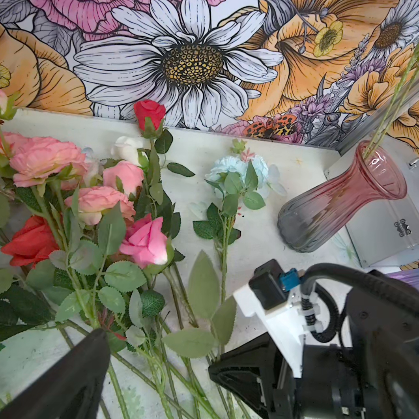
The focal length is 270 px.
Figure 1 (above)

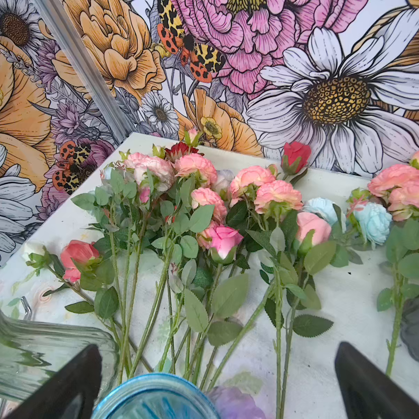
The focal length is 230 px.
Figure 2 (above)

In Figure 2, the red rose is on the right.
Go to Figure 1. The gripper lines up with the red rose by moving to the left.
